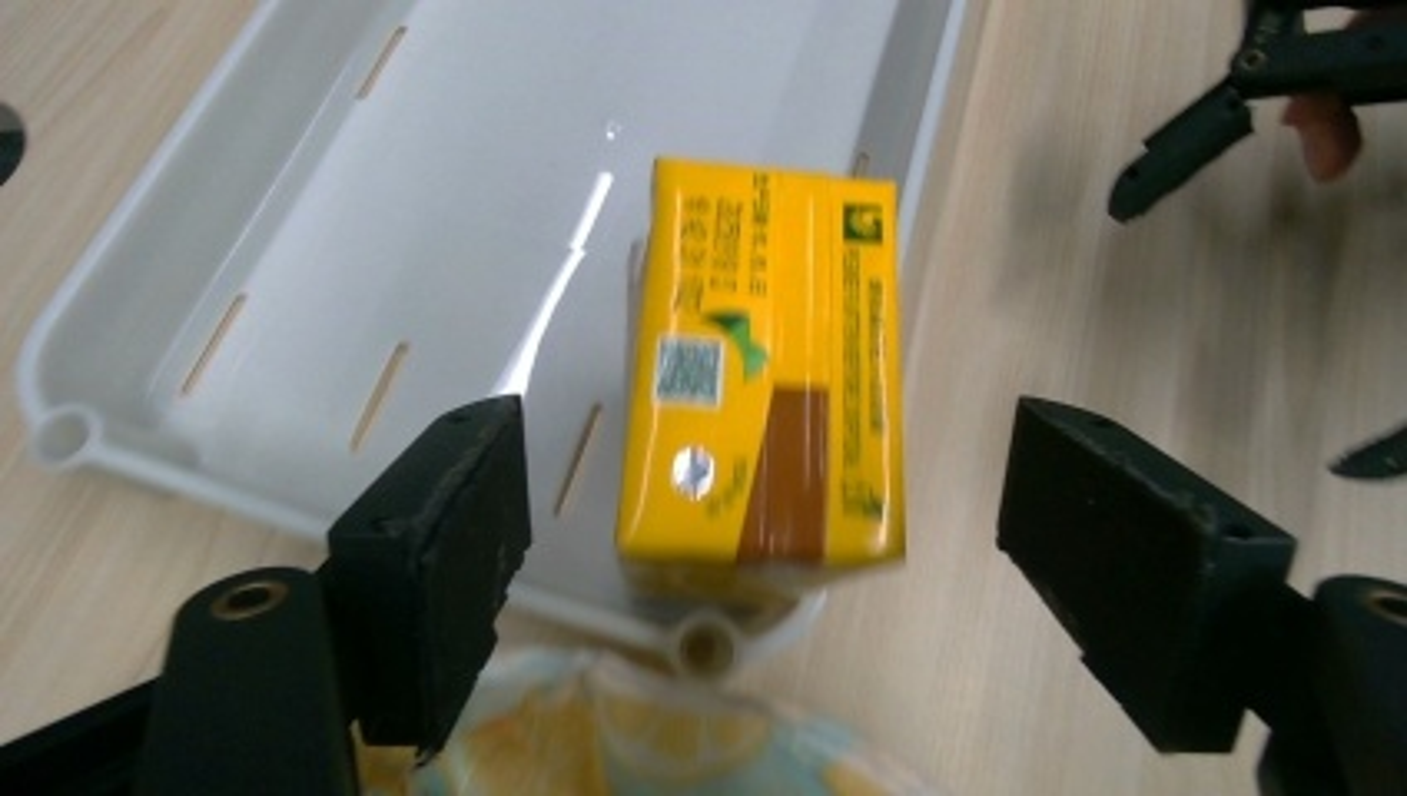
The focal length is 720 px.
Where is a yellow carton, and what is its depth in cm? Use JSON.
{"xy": [764, 436], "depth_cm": 10.2}
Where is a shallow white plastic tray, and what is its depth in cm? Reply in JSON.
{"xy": [353, 270], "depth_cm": 22.9}
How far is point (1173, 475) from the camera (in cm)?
7.5
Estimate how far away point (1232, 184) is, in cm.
25.6
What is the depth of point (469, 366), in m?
0.220
